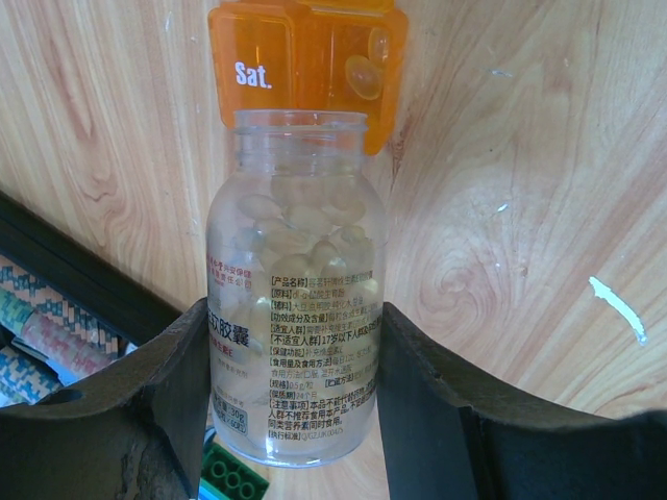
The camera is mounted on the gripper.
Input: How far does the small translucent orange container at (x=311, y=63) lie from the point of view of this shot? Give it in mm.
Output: ~130mm
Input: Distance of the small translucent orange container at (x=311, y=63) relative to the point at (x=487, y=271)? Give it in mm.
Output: ~102mm
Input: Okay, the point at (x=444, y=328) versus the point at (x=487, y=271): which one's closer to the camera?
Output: the point at (x=487, y=271)
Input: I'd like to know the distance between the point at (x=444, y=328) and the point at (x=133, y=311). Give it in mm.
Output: ~186mm
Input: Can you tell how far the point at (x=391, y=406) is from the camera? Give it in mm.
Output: ~116mm
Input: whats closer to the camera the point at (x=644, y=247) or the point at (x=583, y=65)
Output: the point at (x=583, y=65)
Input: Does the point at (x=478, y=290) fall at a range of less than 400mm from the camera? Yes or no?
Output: yes
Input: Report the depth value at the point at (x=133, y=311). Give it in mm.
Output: ~272mm
